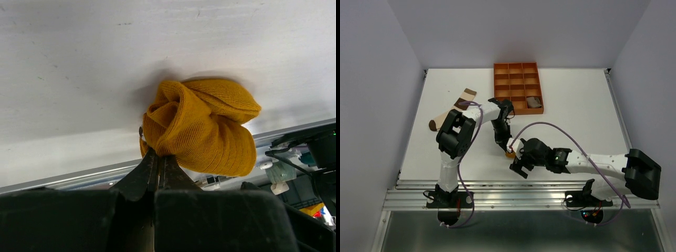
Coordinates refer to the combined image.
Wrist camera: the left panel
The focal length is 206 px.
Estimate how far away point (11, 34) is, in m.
0.065
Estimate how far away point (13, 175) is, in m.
0.201
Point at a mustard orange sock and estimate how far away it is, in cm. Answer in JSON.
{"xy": [202, 126], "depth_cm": 12.1}
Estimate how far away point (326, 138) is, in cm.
38.6
